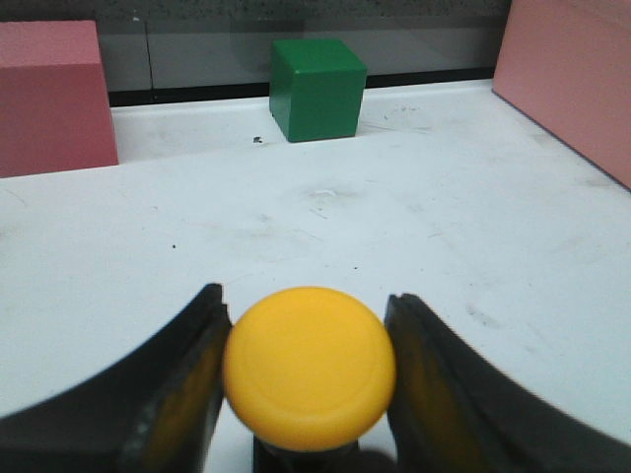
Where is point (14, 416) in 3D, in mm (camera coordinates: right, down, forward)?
(-40, 26, 64)

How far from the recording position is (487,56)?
41.8cm

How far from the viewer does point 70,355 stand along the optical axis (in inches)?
7.06

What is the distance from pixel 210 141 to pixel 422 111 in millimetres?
165

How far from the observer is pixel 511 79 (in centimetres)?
38.1

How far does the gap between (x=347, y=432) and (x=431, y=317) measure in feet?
0.092

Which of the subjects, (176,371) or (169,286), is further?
(169,286)

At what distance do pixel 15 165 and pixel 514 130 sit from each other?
0.324 meters

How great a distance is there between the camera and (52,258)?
21.6 centimetres

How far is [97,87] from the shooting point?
245mm

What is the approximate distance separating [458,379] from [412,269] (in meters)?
0.157

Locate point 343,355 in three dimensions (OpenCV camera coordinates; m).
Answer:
(0.006, 0.029, 0.100)

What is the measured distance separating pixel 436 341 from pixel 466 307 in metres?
0.137

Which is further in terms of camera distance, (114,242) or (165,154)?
(165,154)

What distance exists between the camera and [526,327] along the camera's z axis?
0.213 meters

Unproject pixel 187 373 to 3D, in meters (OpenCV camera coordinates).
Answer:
(-0.021, 0.027, 0.081)

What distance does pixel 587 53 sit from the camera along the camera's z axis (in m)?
0.313

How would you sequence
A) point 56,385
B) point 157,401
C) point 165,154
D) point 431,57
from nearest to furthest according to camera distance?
point 157,401, point 56,385, point 165,154, point 431,57

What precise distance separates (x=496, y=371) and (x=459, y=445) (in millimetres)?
14

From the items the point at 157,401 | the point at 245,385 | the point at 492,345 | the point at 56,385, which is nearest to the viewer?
the point at 157,401

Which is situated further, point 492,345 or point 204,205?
point 204,205

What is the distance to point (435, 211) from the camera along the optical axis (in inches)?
10.78

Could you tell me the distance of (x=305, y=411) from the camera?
3.57 inches
